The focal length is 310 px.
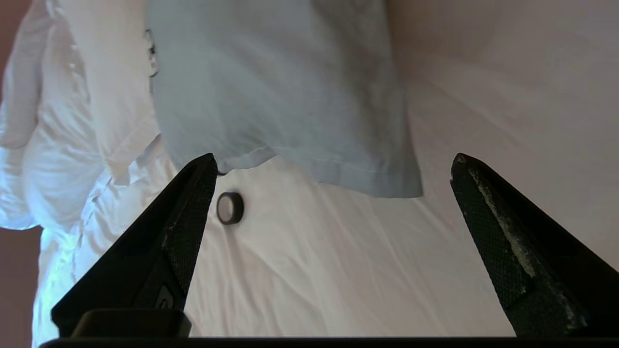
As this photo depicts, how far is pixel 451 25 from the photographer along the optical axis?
296mm

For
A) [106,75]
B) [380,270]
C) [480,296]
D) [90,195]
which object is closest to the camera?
[480,296]

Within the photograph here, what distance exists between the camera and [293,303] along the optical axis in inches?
16.17

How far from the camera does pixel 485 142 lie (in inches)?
10.57

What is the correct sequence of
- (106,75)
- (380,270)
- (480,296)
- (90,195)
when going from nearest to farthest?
(480,296), (380,270), (106,75), (90,195)

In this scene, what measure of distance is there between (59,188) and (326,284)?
3.338 feet

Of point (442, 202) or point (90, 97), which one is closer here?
point (442, 202)

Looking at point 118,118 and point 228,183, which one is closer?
point 228,183

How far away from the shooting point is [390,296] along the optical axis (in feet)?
1.051

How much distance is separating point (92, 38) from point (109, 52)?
8.2 cm

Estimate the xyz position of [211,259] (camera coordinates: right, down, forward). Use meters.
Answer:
(-0.173, 0.148, 0.553)

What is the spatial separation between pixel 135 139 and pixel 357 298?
648 millimetres

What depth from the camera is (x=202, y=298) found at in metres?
0.543

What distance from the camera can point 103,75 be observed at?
69.5cm

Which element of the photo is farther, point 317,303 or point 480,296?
point 317,303

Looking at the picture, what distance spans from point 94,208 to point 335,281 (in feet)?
3.313

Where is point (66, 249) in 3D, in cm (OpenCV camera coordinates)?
(-90.1, 27.5, 115.4)

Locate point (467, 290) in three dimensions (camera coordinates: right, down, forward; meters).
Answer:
(0.139, 0.101, 0.275)

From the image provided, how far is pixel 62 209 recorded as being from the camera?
103.6 cm

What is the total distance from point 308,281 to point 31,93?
1.533 m

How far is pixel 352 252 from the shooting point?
35.5 cm

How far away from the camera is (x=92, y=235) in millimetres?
1020

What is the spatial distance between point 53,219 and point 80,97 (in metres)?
0.528
